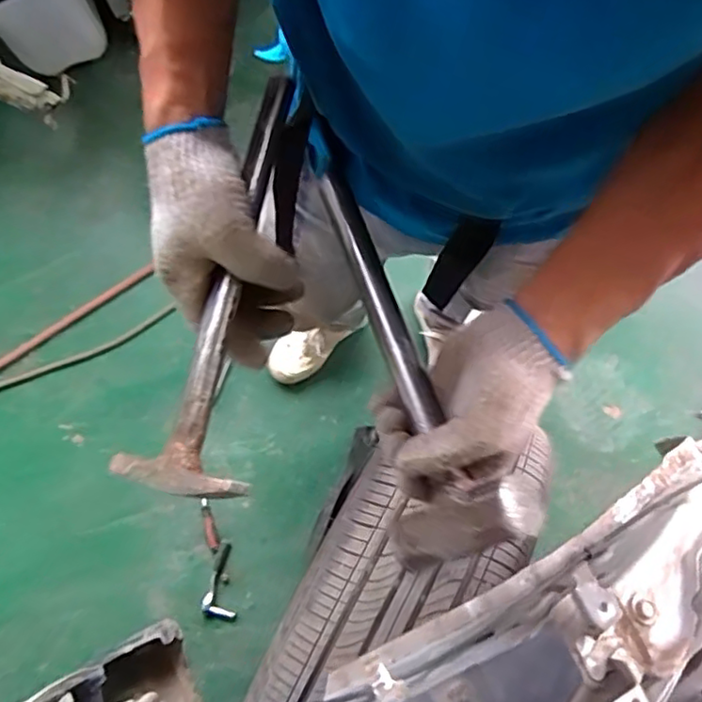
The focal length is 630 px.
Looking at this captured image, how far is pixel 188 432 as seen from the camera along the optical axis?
1.287 feet

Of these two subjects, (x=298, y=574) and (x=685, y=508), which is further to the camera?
(x=298, y=574)

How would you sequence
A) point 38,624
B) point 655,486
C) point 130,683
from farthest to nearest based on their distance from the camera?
point 38,624
point 130,683
point 655,486

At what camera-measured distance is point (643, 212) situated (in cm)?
37.7

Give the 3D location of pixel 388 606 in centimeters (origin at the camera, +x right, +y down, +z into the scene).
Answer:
(3.9, 26.7, 65.8)

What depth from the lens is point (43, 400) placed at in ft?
4.482

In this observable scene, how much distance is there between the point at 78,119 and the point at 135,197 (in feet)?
0.726

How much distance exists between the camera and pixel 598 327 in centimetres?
39.4

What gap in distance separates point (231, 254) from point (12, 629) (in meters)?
1.214

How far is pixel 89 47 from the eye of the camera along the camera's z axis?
147.1 centimetres

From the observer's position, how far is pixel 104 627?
1257 millimetres

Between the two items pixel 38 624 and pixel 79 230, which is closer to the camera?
pixel 38 624

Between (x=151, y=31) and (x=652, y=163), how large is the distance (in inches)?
12.44

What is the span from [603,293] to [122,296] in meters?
1.234

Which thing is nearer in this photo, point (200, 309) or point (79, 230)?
point (200, 309)

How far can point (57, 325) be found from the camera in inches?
56.03

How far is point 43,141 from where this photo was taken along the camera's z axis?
1.514 m

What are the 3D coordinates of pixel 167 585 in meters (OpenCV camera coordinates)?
(-0.374, 0.480, 1.286)

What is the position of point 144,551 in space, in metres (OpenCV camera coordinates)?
(-0.431, 0.419, 1.311)

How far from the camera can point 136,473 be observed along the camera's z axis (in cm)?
39.6

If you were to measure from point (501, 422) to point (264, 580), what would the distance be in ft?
3.320

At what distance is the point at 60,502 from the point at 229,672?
0.490 metres

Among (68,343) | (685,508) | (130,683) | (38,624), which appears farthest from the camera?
(68,343)
